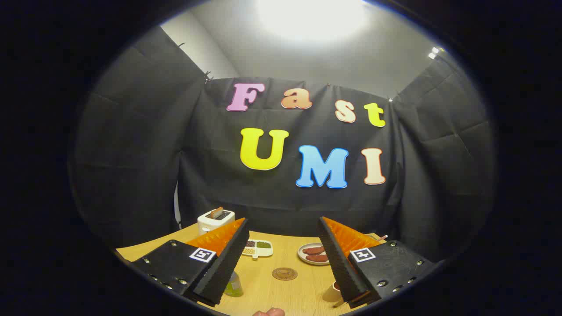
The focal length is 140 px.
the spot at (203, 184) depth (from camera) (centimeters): 87.8
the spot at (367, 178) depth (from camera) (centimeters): 89.2
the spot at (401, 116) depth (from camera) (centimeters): 91.5
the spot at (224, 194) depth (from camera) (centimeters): 86.8
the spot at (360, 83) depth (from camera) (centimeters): 151.2
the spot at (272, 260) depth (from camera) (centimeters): 48.4
